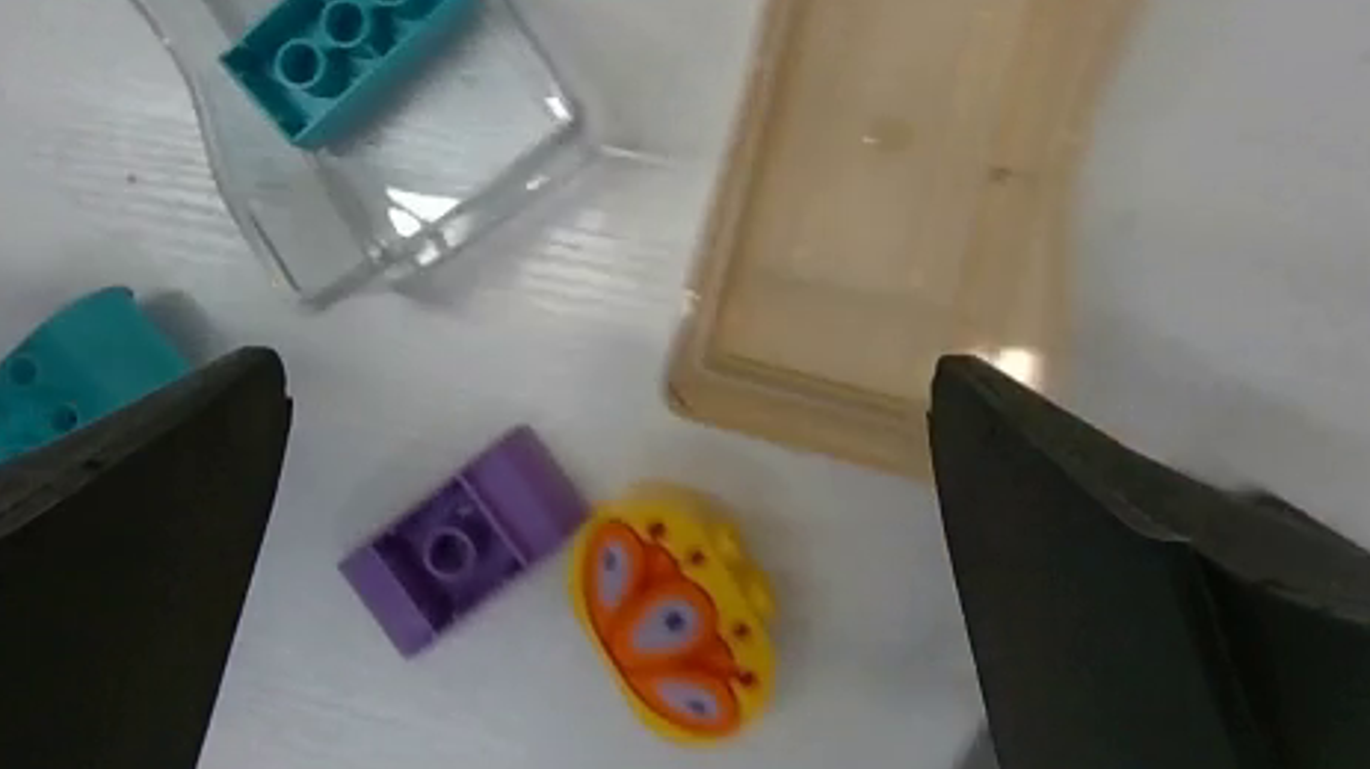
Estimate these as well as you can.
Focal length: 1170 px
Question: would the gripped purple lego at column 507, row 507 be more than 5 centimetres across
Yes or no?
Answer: no

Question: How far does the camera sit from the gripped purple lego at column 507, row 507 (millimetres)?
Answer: 299 millimetres

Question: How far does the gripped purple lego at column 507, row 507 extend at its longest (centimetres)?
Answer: 6.1 centimetres

